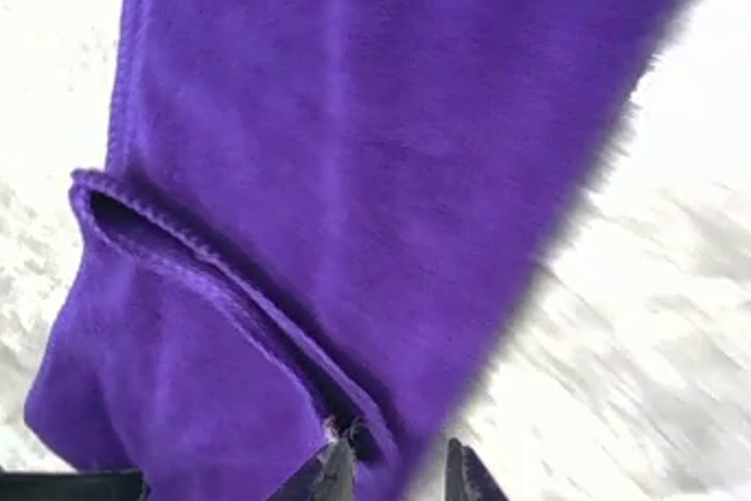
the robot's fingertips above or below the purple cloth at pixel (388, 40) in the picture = Below.
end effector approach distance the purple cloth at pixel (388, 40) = 11 cm.
